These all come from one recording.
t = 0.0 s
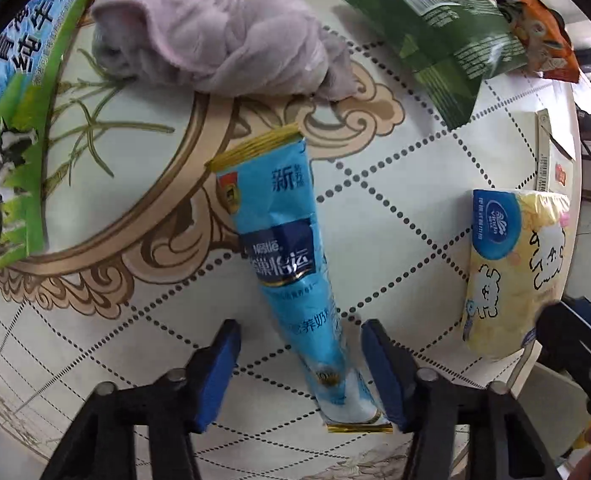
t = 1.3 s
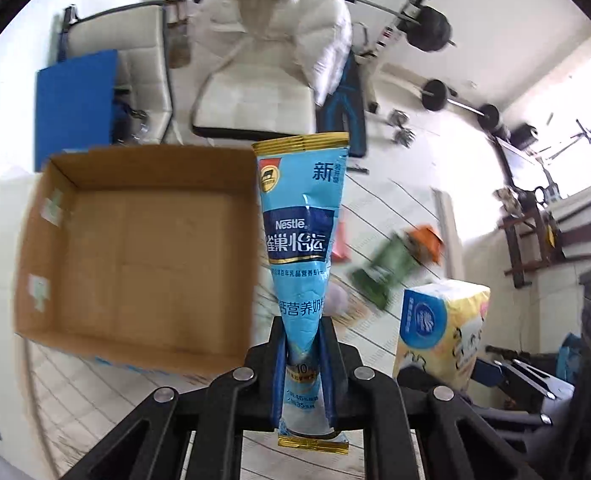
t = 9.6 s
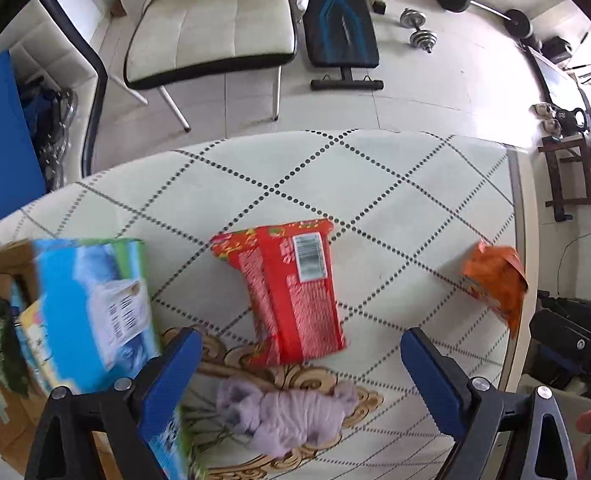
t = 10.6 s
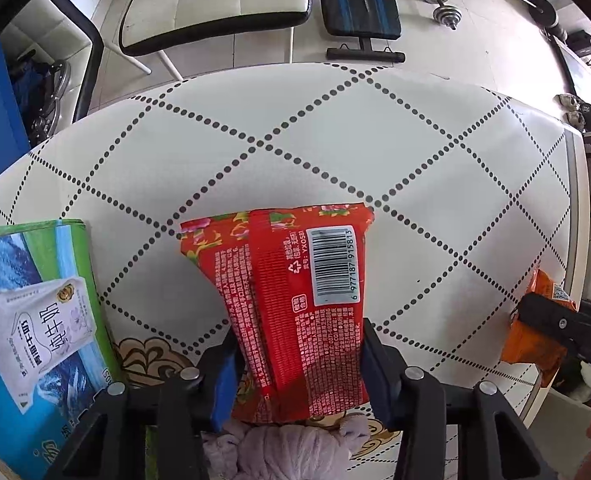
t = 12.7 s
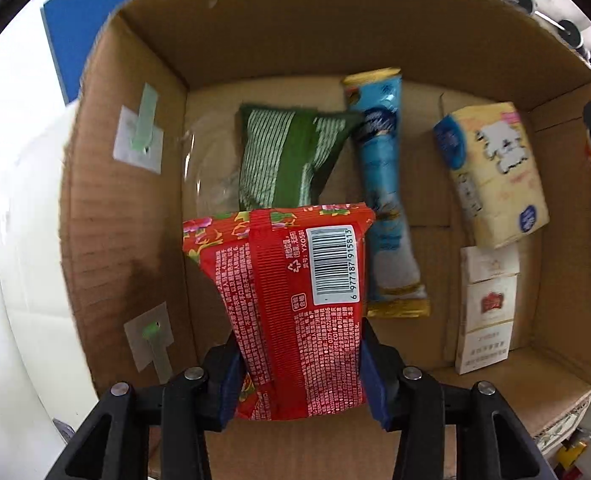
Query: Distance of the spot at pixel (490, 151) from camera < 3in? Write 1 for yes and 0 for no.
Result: 0
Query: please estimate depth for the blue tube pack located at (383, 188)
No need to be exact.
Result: around 6in
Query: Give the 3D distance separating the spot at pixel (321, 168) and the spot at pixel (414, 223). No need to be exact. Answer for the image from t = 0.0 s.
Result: around 2in
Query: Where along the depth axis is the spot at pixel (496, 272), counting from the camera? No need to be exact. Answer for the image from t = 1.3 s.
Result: around 57in
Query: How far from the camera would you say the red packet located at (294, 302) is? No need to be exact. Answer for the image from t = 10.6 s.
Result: around 3in
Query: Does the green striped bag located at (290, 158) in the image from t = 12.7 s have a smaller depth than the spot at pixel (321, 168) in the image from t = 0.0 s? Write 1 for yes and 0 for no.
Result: 0
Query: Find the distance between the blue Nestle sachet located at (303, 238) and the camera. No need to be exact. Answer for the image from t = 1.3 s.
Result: around 4in
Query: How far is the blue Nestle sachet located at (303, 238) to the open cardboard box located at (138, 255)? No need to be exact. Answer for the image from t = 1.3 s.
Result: around 13in
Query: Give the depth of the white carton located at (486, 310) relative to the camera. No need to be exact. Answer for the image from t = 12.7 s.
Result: around 6in
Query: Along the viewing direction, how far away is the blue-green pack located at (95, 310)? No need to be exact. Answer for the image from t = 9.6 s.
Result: around 4in
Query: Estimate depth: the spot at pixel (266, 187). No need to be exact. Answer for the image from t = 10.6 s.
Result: around 4in
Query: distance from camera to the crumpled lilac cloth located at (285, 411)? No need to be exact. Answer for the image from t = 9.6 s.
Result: around 6in
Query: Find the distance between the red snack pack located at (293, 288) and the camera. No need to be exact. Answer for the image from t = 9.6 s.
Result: around 6in
